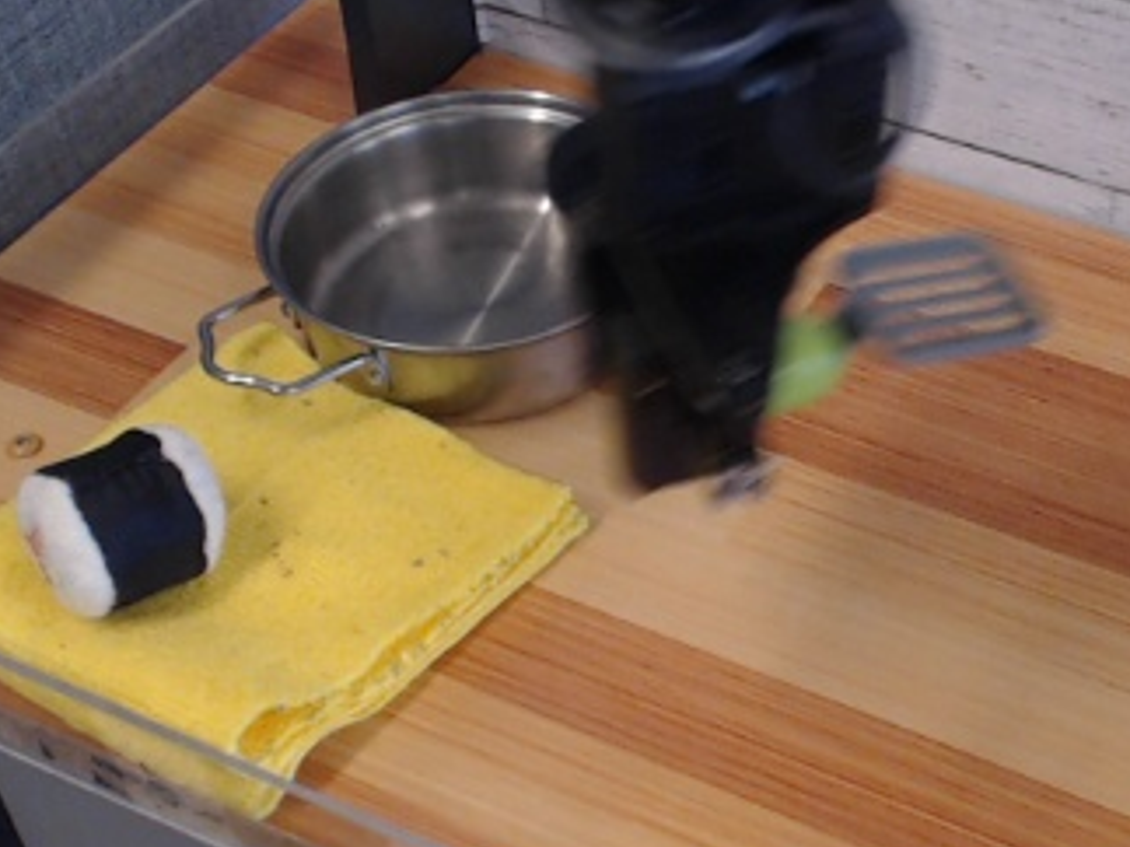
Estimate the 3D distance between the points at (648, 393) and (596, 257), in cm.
4.7
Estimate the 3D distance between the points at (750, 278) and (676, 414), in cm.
3.4
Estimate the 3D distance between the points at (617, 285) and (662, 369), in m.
0.053
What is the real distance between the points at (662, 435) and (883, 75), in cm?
8.6
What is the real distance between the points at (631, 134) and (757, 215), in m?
0.032
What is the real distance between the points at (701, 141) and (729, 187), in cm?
1.3
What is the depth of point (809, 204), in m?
0.372
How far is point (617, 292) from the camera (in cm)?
42.0
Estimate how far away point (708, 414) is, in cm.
36.6
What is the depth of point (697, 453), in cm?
40.9
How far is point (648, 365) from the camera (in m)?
0.369
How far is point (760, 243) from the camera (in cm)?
36.6
